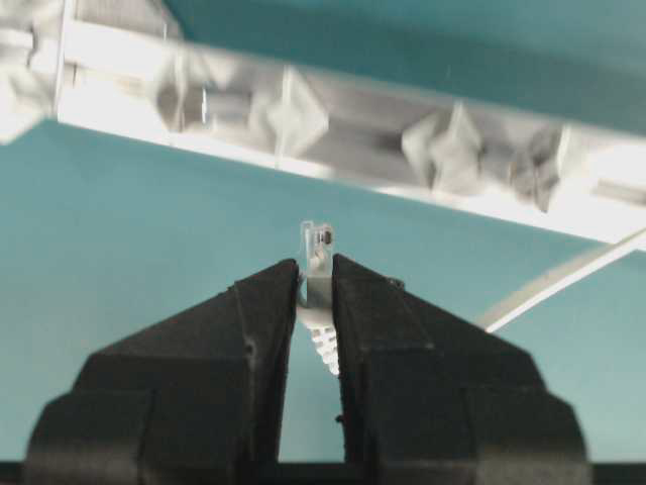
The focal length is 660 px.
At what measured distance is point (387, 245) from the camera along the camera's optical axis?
23.7cm

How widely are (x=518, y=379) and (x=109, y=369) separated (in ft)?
0.167

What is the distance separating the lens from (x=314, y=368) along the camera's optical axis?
248 mm

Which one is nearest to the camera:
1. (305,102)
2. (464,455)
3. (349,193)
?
(464,455)

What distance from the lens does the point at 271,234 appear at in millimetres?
241

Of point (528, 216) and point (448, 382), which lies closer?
point (448, 382)

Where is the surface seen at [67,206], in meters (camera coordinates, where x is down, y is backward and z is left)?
(-0.017, -0.246, 0.094)

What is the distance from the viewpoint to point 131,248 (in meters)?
0.246

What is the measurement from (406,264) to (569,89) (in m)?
0.081

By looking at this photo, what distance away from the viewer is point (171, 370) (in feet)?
0.268

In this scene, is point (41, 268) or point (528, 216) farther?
point (41, 268)

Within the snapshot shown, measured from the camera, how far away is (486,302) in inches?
9.33

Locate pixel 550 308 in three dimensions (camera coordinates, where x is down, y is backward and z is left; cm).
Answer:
(2.0, -23.5, -8.3)

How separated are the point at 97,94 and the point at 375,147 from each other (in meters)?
0.090

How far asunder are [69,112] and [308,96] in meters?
0.077

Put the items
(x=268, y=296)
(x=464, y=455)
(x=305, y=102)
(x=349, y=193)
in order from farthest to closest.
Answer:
1. (x=349, y=193)
2. (x=305, y=102)
3. (x=268, y=296)
4. (x=464, y=455)

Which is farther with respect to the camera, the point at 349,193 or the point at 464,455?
the point at 349,193

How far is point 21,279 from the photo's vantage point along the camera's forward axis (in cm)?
25.2

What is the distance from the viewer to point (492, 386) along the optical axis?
0.080 metres

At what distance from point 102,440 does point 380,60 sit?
18.3 cm

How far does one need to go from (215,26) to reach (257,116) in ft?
0.163

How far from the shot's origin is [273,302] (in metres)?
0.112

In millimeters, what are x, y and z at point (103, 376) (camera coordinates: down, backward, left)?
(15, -80, 26)
